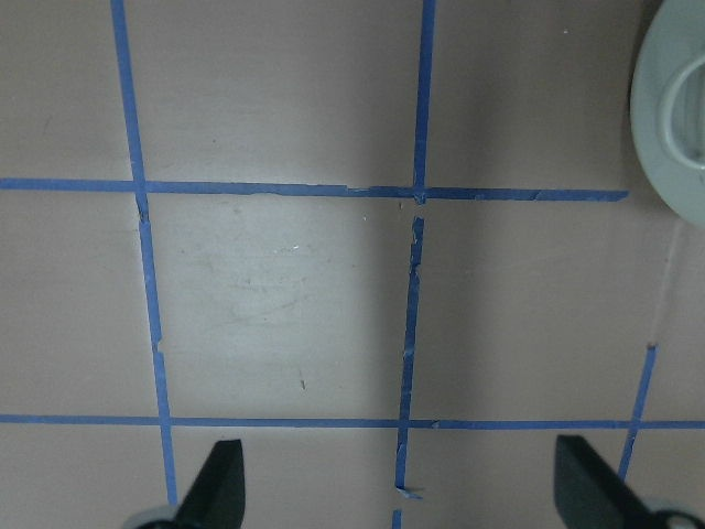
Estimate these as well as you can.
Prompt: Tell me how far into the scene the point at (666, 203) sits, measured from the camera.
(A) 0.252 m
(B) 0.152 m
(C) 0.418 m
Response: (C) 0.418 m

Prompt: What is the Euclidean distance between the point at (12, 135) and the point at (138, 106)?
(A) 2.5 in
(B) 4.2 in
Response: (B) 4.2 in

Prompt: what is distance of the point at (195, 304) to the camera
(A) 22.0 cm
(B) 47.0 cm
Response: (B) 47.0 cm

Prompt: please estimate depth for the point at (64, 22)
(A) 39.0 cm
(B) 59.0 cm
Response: (A) 39.0 cm

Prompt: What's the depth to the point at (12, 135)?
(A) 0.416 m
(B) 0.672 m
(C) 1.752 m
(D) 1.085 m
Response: (A) 0.416 m

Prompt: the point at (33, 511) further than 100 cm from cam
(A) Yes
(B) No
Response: (B) No

